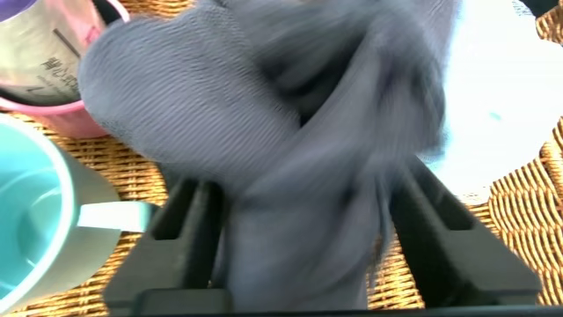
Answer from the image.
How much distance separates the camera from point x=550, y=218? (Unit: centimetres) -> 20.4
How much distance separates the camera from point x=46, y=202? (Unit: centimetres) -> 18.1
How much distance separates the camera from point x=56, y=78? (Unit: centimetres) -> 14.4
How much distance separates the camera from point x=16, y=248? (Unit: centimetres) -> 16.9
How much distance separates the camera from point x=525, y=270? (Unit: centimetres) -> 6.7
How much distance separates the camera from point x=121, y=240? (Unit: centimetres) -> 18.2
